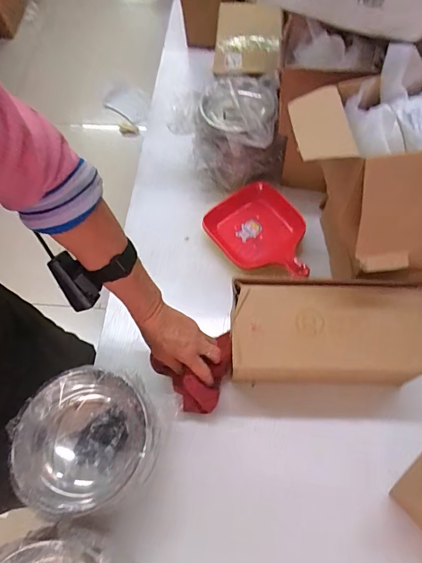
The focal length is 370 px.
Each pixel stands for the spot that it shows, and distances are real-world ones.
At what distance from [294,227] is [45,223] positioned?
0.442 m

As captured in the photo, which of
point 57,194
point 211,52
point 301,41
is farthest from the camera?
point 211,52

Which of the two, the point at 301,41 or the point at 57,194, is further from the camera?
the point at 301,41

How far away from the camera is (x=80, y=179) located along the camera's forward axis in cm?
36.6

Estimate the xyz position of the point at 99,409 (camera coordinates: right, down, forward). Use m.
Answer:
(-0.140, 0.161, 0.456)

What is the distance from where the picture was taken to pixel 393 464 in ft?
1.661

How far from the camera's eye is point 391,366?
1.484 feet

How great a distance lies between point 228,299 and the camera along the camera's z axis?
2.107ft

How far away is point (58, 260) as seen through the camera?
1.406ft

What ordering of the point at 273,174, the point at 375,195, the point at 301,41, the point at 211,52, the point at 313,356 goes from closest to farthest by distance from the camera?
the point at 375,195 < the point at 313,356 < the point at 301,41 < the point at 273,174 < the point at 211,52

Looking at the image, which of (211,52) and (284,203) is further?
(211,52)

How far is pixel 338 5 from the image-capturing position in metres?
0.529

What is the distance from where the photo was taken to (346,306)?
501 mm

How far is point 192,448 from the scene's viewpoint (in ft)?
1.815

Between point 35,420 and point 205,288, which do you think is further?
point 205,288

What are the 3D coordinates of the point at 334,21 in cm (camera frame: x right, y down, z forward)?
(17.8, -36.9, 55.4)

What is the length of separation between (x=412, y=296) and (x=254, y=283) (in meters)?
0.217

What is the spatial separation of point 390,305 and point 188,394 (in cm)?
30.8

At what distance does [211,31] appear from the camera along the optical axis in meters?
0.914

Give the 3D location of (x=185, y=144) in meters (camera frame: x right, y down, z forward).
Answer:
(-0.047, -0.258, 0.728)

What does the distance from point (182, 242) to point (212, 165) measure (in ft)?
0.508

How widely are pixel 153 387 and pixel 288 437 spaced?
0.721 ft

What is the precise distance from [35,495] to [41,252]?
4.051 ft
